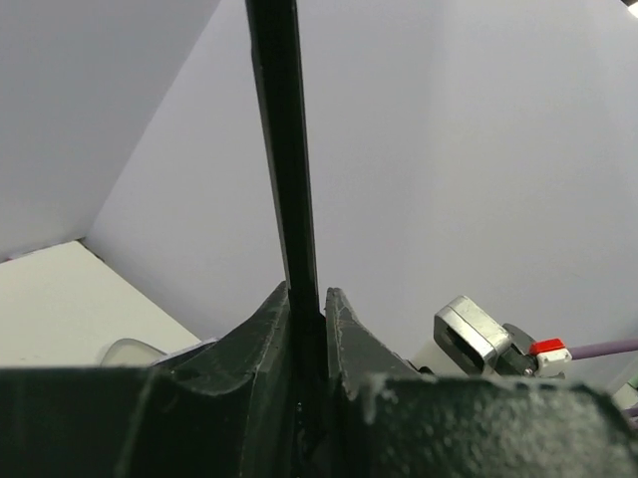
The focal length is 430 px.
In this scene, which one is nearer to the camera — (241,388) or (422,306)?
(241,388)

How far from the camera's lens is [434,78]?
73.2 centimetres

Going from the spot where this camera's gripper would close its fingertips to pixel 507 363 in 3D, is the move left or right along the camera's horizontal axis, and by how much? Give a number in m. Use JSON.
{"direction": "right", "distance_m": 0.113}

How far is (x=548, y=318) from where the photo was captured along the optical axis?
2.551 feet

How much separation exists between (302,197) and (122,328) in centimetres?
78.4

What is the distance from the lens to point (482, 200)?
2.486ft

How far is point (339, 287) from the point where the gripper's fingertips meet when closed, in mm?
700

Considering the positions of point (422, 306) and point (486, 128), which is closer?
point (486, 128)

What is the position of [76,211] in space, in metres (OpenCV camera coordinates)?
(-0.467, -0.053, 0.834)

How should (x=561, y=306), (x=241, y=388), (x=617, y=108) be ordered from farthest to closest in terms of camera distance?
(x=561, y=306) → (x=617, y=108) → (x=241, y=388)

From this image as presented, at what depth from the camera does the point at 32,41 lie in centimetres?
50.4

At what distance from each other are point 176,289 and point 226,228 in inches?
7.09

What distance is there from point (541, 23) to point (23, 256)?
0.962 meters

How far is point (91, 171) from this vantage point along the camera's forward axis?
0.786 m

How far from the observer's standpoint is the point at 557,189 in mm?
730

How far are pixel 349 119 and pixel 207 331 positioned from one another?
1.721ft

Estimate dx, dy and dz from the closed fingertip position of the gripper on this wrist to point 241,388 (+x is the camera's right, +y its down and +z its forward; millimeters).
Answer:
(-9, 3, -88)

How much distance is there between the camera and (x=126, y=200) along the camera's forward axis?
2.944 feet

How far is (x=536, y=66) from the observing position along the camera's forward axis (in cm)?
69.8

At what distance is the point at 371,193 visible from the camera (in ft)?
2.604

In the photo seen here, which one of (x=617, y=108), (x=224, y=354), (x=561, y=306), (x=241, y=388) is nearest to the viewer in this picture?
(x=241, y=388)

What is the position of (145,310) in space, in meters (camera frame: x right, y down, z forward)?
(-0.337, 0.138, 0.838)

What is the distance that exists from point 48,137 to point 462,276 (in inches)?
28.06

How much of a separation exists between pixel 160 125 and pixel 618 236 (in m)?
0.861

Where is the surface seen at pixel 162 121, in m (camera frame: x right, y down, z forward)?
(-0.303, -0.228, 0.845)

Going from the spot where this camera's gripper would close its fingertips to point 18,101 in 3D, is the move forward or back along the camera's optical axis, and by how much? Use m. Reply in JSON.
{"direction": "forward", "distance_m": 0.395}

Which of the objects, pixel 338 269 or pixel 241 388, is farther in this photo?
pixel 338 269
